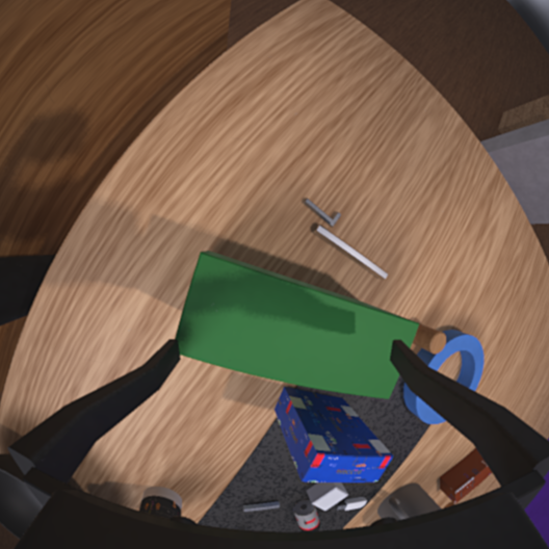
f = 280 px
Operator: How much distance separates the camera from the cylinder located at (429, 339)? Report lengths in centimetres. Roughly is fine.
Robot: I'd estimate 23 cm.
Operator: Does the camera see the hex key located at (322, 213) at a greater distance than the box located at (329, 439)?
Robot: yes
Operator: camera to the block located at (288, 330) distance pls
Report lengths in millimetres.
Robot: Looks like 146 mm.
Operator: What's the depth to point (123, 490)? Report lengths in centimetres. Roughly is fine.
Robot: 22 cm or so.
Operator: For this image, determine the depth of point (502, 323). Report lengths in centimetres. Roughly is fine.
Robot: About 30 cm from the camera.
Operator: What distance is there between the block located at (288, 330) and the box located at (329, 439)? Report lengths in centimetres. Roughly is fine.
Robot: Just about 9 cm.
